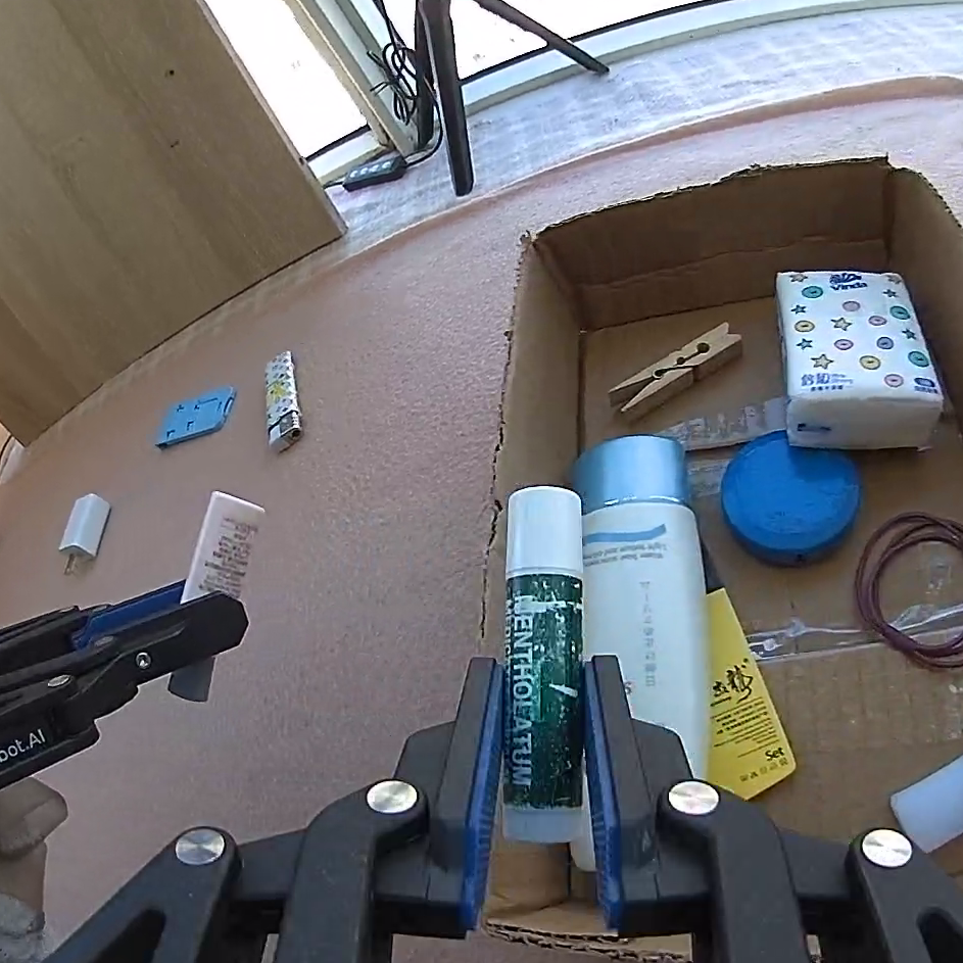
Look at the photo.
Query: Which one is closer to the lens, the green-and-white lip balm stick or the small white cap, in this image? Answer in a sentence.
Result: Between the green-and-white lip balm stick and the small white cap, the one more in the foreground is the green-and-white lip balm stick.
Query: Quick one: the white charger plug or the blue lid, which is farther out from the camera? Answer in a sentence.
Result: Comparing the white charger plug and the blue lid, the more distant object is the white charger plug.
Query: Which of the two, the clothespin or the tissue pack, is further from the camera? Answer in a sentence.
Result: Of the clothespin and the tissue pack, the camera is farther from the clothespin.
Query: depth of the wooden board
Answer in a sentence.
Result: The camera is separated from the wooden board by 370 mm.
